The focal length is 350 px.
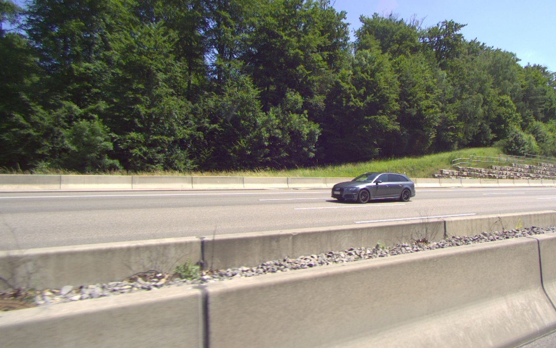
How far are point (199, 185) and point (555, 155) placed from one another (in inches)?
2868

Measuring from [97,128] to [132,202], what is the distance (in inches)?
786

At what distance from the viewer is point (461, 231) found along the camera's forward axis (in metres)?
5.07

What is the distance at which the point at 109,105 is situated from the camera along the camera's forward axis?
34.8 metres

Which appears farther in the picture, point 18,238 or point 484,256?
point 18,238

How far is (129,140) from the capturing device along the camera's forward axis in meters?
32.2

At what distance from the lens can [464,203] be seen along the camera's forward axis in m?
15.5

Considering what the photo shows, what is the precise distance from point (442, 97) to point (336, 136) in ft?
77.7

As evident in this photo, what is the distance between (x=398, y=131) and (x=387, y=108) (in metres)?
3.30

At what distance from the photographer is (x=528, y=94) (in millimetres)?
71230

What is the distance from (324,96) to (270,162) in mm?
12017

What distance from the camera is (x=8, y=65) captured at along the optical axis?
35145 mm

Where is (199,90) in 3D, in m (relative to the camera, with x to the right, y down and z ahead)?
(-9.60, -9.83, 42.86)

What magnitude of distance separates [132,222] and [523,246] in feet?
27.9

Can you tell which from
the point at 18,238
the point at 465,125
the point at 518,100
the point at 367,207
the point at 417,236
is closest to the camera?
the point at 417,236

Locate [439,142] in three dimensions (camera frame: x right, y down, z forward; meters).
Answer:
(29.92, -5.61, 62.32)

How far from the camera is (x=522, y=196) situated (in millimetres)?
20546

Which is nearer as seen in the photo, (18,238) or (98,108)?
(18,238)

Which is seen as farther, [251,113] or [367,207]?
[251,113]

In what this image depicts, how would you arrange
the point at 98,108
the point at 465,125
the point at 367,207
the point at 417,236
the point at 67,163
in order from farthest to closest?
the point at 465,125
the point at 98,108
the point at 67,163
the point at 367,207
the point at 417,236

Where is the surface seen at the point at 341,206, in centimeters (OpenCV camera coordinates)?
(250, 121, 1346)

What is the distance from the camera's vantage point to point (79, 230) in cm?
791

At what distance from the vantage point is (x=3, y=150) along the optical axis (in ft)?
116
